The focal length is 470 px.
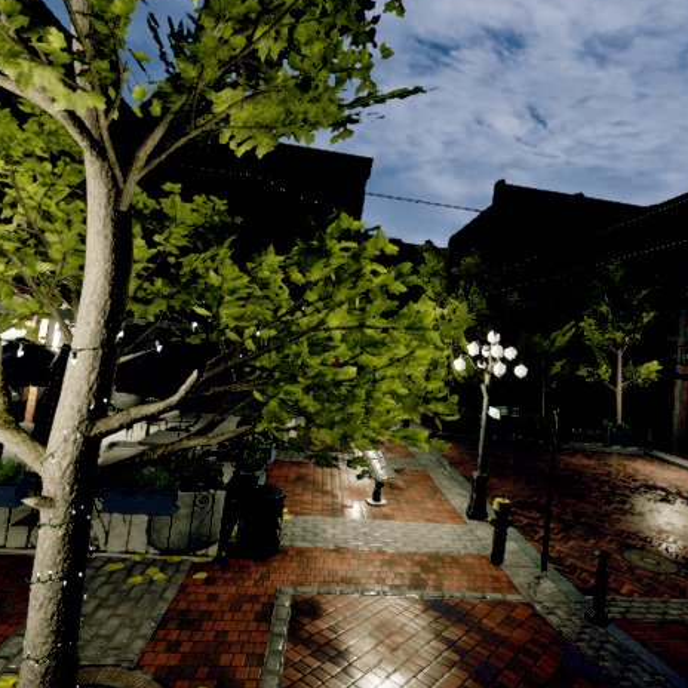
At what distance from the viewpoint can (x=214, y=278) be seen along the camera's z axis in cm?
237

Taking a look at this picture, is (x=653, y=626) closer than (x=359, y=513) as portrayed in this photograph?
Yes

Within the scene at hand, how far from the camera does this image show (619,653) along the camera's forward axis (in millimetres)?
5429

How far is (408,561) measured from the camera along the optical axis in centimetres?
740

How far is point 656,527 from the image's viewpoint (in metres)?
10.1

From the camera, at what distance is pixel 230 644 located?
528cm

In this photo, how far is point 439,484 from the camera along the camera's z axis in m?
11.6

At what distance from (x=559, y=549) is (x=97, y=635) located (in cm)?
720

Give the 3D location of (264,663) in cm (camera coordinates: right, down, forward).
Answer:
(-73, 307, 495)

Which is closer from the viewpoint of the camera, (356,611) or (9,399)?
(9,399)

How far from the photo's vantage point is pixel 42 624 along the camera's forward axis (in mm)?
3544

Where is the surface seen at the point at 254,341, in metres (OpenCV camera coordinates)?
(-0.51, -0.02, 2.88)

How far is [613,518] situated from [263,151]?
11.1 m

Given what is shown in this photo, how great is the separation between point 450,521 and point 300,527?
2.90 m

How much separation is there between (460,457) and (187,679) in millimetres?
11821

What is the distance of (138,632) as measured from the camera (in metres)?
5.35

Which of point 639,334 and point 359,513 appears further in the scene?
point 639,334

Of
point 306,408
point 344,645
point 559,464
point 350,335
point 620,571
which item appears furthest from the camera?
point 559,464

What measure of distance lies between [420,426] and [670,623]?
44.8ft

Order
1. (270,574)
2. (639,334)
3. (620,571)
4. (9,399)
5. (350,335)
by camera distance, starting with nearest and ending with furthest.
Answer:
(350,335), (9,399), (270,574), (620,571), (639,334)

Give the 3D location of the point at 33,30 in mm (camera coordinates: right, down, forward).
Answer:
(-1378, -1413, 2191)

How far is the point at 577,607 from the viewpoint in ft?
20.7

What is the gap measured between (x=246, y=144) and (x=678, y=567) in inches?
383
